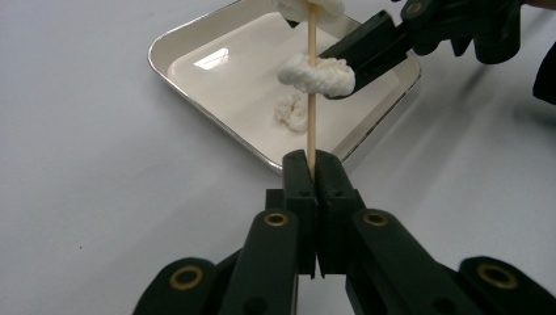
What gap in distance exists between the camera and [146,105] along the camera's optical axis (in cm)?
18.2

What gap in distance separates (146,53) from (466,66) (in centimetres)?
26.1

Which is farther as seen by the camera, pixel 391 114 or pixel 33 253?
pixel 391 114

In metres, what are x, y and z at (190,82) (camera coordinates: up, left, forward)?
(0.052, 0.060, 0.195)

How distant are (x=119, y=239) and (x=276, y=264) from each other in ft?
0.361

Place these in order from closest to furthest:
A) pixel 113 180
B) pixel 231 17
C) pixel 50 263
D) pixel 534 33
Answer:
pixel 50 263 < pixel 113 180 < pixel 231 17 < pixel 534 33

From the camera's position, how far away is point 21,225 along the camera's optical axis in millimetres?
133

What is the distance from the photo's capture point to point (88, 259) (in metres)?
0.127

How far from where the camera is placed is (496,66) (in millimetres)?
245

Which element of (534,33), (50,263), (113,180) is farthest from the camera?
(534,33)

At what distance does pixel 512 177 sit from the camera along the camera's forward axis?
177mm

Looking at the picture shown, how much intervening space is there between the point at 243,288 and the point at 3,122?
0.196 meters

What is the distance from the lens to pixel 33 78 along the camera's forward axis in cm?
18.6

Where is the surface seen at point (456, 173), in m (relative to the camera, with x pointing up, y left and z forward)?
(-0.010, -0.110, 0.175)

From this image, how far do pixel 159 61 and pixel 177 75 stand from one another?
0.047 feet

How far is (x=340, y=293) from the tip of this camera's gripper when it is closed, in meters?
0.060

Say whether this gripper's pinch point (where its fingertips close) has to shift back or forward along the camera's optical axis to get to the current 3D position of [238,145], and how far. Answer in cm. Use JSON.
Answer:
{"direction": "forward", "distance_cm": 5.8}

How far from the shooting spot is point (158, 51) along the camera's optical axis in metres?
0.189

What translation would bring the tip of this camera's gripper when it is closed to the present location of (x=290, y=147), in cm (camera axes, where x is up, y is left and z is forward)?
(1.4, 0.2, 5.8)

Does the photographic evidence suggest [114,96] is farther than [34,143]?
Yes

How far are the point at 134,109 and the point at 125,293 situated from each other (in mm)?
109

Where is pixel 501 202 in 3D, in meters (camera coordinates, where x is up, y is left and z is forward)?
(-0.026, -0.131, 0.166)

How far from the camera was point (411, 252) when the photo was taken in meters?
0.056

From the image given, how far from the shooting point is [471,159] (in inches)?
7.19

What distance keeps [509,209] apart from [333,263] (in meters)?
0.149

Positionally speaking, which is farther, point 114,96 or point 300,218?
point 114,96

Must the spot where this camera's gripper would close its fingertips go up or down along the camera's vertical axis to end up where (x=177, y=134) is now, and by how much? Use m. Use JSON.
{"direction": "up", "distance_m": 0.021}
